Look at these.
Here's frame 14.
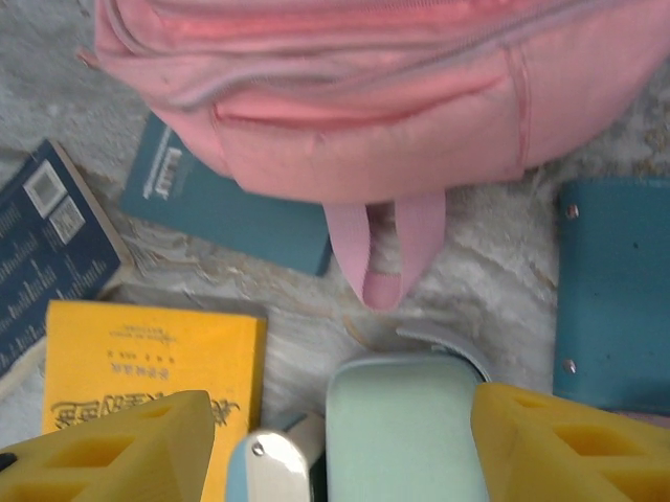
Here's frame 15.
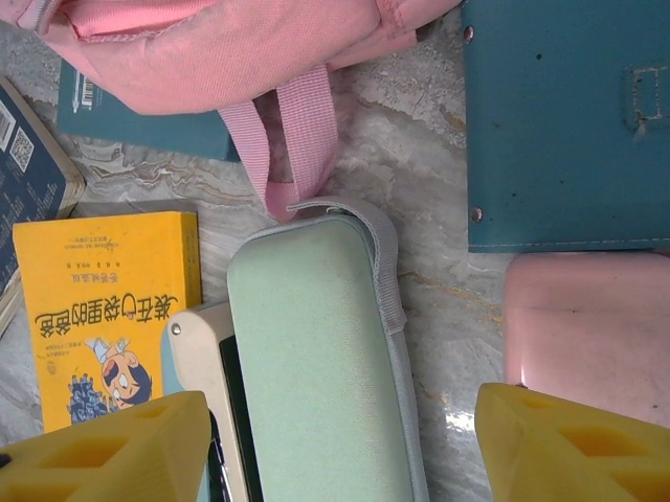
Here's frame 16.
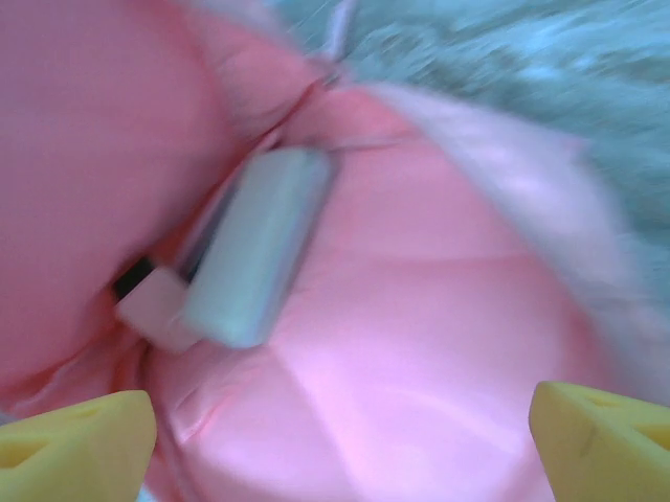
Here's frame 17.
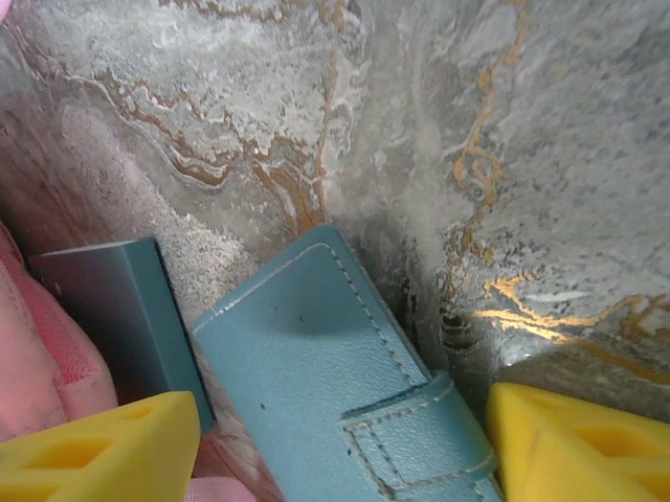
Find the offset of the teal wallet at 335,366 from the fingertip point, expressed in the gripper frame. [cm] 0.1 left; 1.2 up; 0.1 back
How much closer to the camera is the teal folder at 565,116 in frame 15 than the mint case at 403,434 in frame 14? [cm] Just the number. 2.5
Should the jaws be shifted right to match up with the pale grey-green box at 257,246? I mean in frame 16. no
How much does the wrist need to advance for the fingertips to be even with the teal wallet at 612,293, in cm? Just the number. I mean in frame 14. 8.8
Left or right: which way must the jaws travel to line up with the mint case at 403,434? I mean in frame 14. right
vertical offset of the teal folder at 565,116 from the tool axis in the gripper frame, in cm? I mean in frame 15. 5.3 up
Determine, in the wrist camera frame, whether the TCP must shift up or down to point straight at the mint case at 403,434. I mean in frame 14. down
